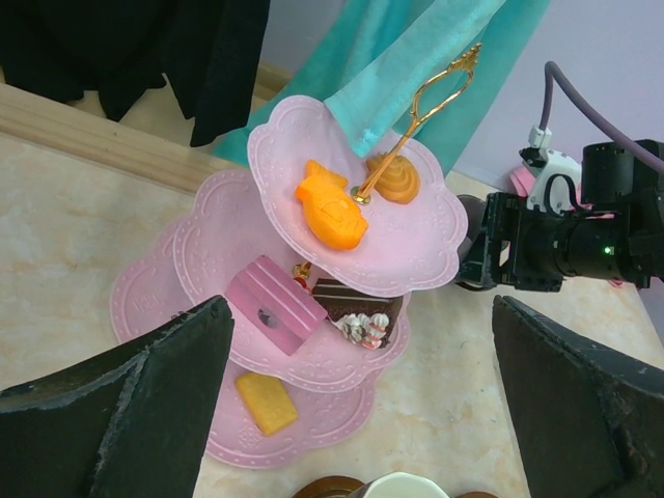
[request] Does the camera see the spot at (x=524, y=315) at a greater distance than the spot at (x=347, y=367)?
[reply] No
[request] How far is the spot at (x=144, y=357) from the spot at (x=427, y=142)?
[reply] 292 mm
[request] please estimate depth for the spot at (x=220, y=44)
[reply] 347 mm
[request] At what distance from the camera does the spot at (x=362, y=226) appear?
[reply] 256 mm
